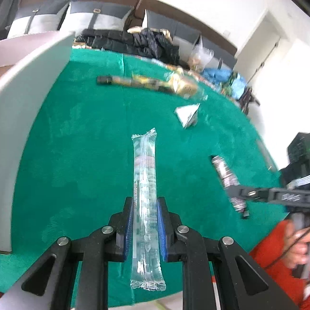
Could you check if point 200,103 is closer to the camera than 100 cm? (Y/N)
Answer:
Y
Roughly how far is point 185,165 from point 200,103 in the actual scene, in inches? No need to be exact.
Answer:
About 13 in.
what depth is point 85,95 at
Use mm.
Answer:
I'd say 256 mm.
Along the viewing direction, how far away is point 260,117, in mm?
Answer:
About 1837 mm from the camera.
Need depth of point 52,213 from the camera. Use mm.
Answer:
It's about 120 mm away.
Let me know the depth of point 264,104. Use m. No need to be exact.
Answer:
It's roughly 1.78 m from the lens.
